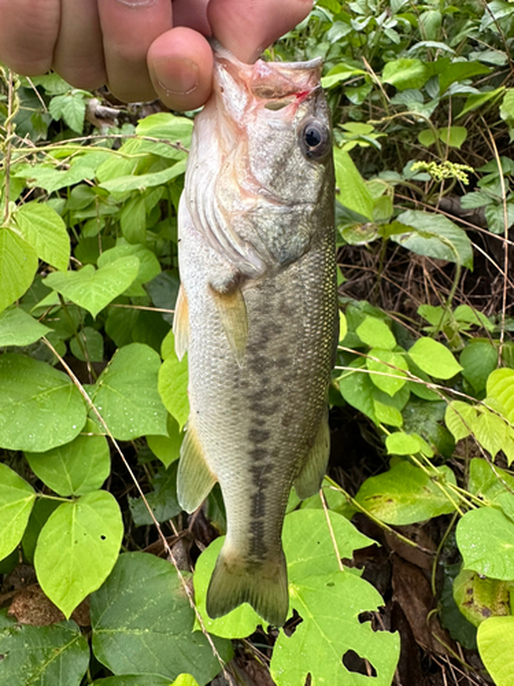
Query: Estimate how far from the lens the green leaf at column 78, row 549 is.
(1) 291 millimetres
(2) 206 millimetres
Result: (1) 291 millimetres
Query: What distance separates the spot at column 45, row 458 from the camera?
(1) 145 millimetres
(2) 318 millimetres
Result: (2) 318 millimetres
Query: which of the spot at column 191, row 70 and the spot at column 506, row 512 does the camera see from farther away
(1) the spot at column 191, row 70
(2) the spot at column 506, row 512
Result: (2) the spot at column 506, row 512
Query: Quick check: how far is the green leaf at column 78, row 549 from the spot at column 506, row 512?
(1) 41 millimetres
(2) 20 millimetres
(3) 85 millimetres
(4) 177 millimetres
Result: (4) 177 millimetres
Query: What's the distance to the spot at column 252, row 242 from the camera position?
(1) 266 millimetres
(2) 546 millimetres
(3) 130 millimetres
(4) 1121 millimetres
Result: (1) 266 millimetres
